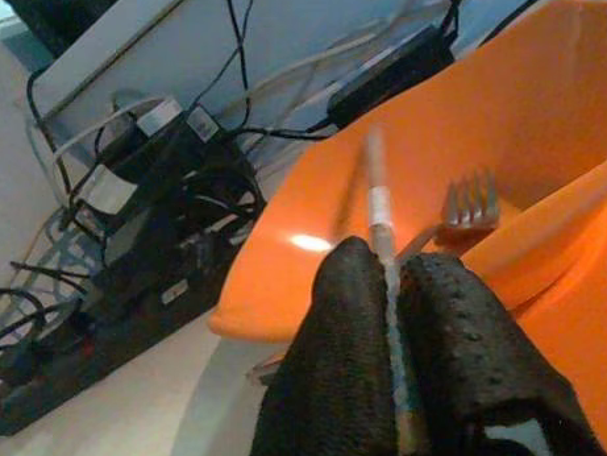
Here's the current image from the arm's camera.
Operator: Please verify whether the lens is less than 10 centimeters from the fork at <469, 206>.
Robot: no
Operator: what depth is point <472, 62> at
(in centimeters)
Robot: around 25 centimeters
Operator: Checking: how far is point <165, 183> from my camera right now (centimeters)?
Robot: around 55 centimeters
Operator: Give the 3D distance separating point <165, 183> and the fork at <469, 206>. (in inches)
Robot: around 15 inches
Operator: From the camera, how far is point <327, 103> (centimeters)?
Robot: around 56 centimeters
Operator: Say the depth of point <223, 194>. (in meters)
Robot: around 0.48 meters
